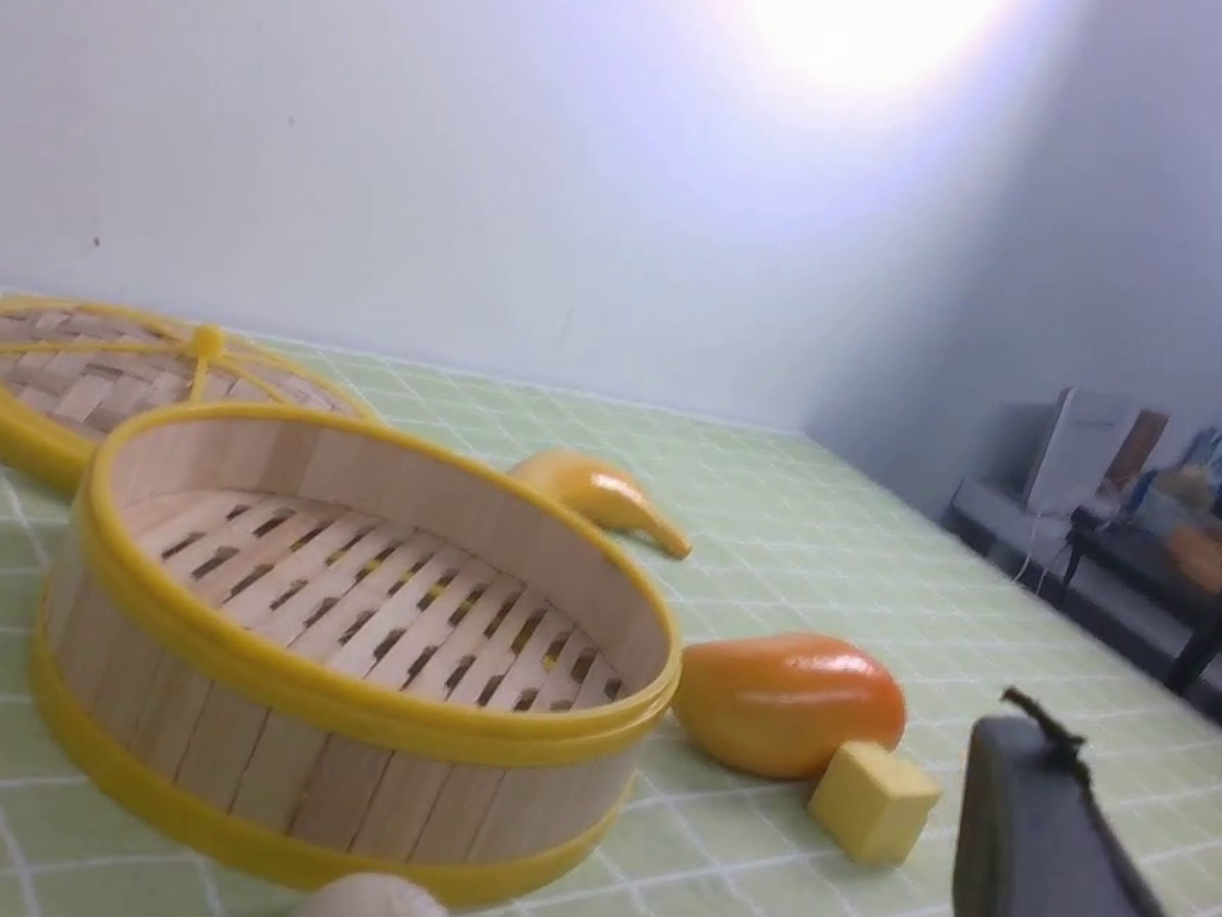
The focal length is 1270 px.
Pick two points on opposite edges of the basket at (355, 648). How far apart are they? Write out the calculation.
Physical span ≈ 19.7 cm
Opposite edges: (64, 547), (631, 776)
Span in pixels = √((631 - 64)² + (776 - 547)²) = 611 px
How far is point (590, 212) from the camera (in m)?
0.91
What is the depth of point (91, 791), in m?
0.38
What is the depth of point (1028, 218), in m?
1.20
